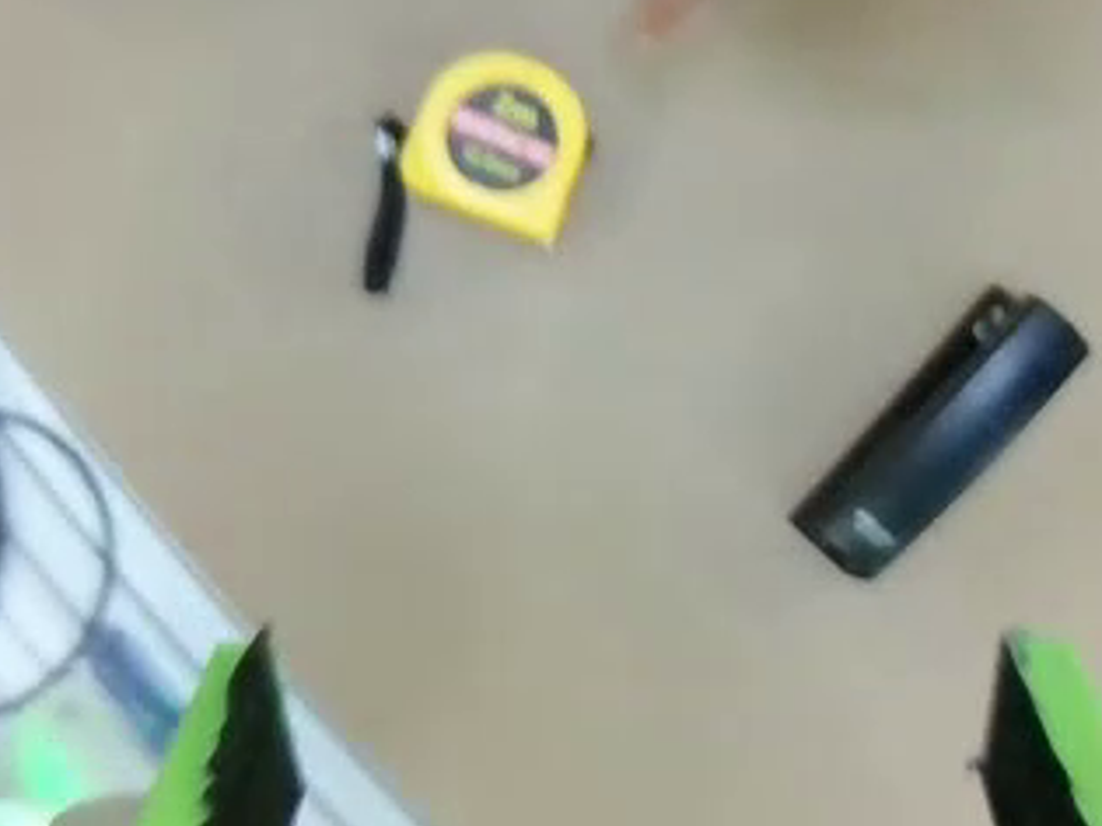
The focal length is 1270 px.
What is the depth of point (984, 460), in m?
0.408
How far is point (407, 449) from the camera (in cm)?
43.6
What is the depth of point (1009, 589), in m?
0.456
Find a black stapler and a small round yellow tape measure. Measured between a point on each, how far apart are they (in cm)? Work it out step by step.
Black stapler: at (1012, 351), depth: about 40.9 cm
Small round yellow tape measure: at (498, 134), depth: about 42.9 cm
Offset across the image: about 18.7 cm
Depth offset = 42.9 - 40.9 = 2.0 cm
Distance = sqrt(offset across the image^2 + depth offset^2) = sqrt(18.7^2 + 2.0^2) = 18.8 cm
